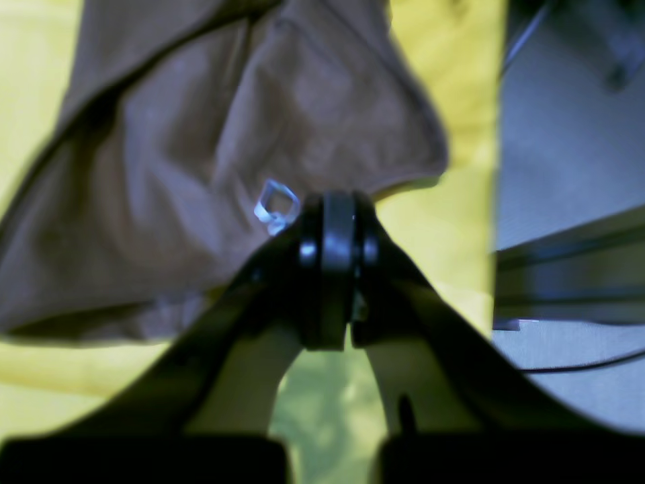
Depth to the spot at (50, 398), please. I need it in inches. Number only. 7.7
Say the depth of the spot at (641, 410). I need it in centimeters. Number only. 90.0
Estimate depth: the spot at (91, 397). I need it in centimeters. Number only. 19.8
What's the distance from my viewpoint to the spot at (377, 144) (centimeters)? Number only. 22.4
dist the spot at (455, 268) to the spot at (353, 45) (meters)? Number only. 0.149
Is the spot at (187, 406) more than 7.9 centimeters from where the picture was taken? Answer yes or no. No
